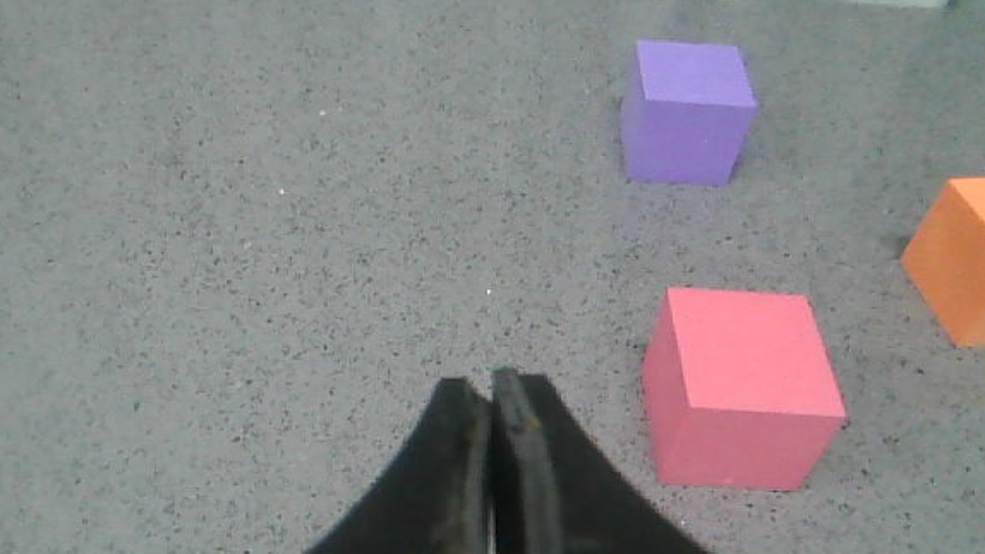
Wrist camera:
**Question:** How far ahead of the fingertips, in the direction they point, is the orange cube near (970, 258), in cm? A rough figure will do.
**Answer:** 28 cm

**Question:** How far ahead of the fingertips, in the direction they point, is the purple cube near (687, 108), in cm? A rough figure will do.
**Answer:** 35 cm

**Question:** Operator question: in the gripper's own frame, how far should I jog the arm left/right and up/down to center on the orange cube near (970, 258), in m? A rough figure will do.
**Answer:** 0.24 m to the right and 0.08 m down

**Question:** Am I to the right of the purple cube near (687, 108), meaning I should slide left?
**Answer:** nope

